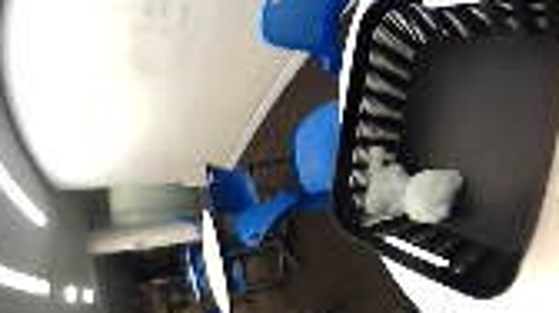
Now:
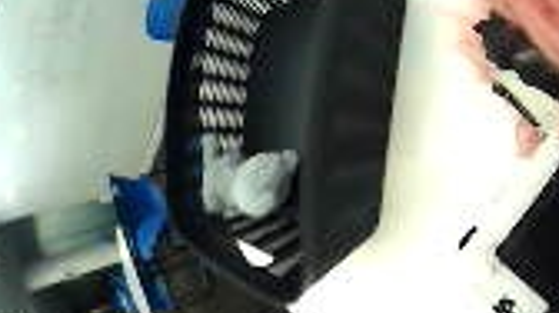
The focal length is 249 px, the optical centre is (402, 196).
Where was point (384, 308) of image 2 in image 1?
[520, 311]
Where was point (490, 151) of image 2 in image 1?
out of view
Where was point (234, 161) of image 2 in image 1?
[403, 173]
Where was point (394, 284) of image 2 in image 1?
[534, 291]
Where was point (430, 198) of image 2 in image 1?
out of view
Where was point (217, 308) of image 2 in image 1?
[292, 297]
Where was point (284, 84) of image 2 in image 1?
[447, 112]
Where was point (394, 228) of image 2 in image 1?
[544, 244]
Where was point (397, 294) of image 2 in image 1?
[535, 300]
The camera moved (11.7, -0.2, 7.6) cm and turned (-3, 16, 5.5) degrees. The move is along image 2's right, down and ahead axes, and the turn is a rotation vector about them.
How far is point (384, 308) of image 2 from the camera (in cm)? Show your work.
Same point in image 1: (520, 311)
Lens distortion: too large to triangulate
Estimated depth ≈ 31.0 cm
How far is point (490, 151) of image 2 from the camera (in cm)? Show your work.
Same point in image 1: out of view, so can't triangulate
Estimated depth ≈ 23.3 cm
